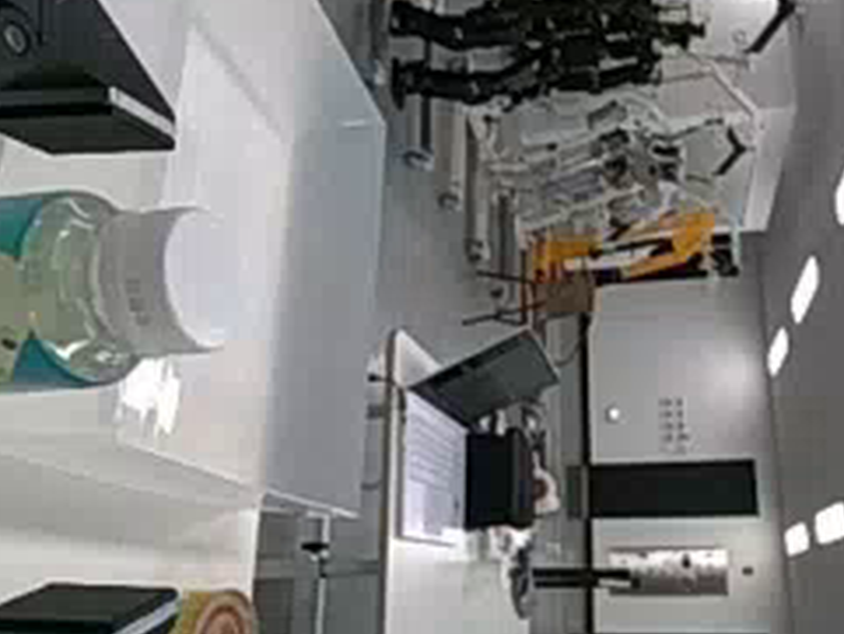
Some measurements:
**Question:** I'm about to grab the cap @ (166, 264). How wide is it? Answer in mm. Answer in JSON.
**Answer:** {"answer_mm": 36}

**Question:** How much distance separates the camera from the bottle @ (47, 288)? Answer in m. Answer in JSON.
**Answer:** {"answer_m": 0.192}

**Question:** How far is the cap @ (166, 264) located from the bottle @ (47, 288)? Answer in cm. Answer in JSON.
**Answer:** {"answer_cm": 3.1}

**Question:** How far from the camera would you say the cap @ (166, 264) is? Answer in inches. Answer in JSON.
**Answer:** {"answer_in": 7.6}

